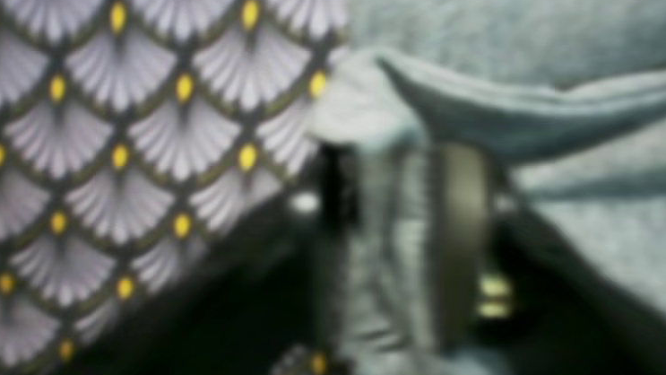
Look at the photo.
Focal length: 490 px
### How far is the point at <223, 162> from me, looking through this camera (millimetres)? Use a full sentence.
Along the camera's viewing axis, the point at <223, 162> is 143mm out.

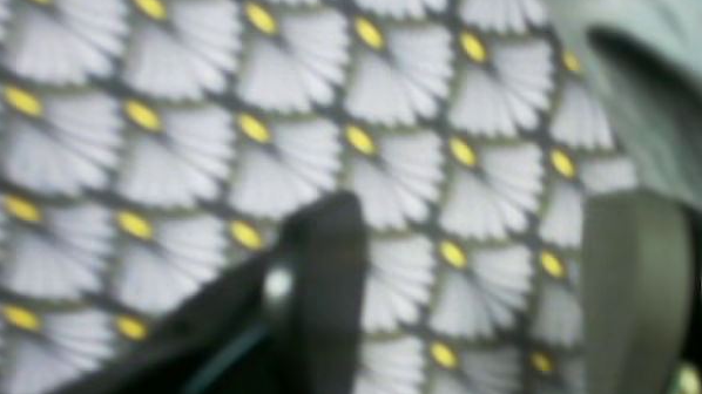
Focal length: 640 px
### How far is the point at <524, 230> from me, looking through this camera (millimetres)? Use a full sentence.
Along the camera's viewing axis, the point at <524, 230> is 165mm out.

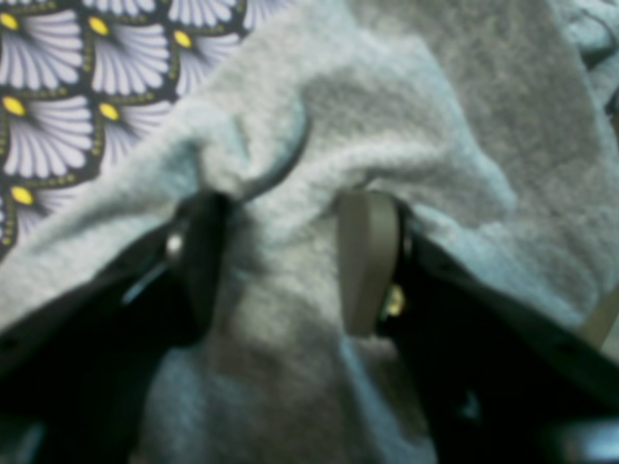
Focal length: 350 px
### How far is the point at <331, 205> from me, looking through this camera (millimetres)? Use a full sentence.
Along the camera's viewing axis, the point at <331, 205> is 119mm out.

